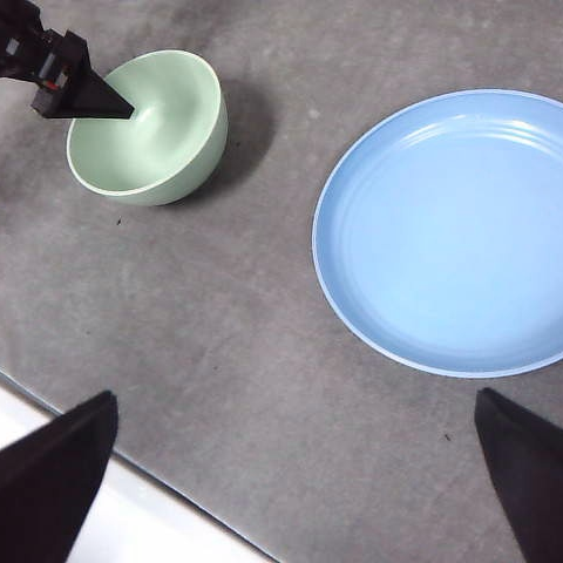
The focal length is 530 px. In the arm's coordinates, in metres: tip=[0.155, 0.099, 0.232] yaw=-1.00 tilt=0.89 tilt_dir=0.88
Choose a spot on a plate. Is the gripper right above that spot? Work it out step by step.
Plate: at (482, 229)
Spot straight below the gripper: (425, 491)
Gap right in the image ≈ 0.054 m
Gap up in the image ≈ 0.159 m
Image right, in the arm's axes = (cos(yaw), sin(yaw)) = (cos(-1.00), sin(-1.00)) = (0.540, -0.841)
Image up, in the arm's axes = (-sin(yaw), cos(yaw)) = (0.841, 0.540)
Move = gap right · image right + gap up · image up = 0.054 · (0.540, -0.841) + 0.159 · (0.841, 0.540) = (0.163, 0.040) m
Target = tip + move = (0.155, 0.099) + (0.163, 0.040) = (0.318, 0.139) m
Length of the move = √(0.163² + 0.040²) = 0.168 m
Lined up (within 0.02 m)? 0.168 ≥ 0.02, so no
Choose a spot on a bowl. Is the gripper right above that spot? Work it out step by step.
Bowl: at (153, 130)
Spot straight below the gripper: (425, 491)
Gap right in the image ≈ -0.201 m
Gap up in the image ≈ 0.296 m
Image right, in the arm's axes = (cos(yaw), sin(yaw)) = (cos(-1.00), sin(-1.00)) = (0.540, -0.841)
Image up, in the arm's axes = (-sin(yaw), cos(yaw)) = (0.841, 0.540)
Move = gap right · image right + gap up · image up = -0.201 · (0.540, -0.841) + 0.296 · (0.841, 0.540) = (0.140, 0.329) m
Target = tip + move = (0.155, 0.099) + (0.140, 0.329) = (0.295, 0.428) m
Length of the move = √(0.140² + 0.329²) = 0.358 m
Lined up (within 0.02 m)? 0.358 ≥ 0.02, so no
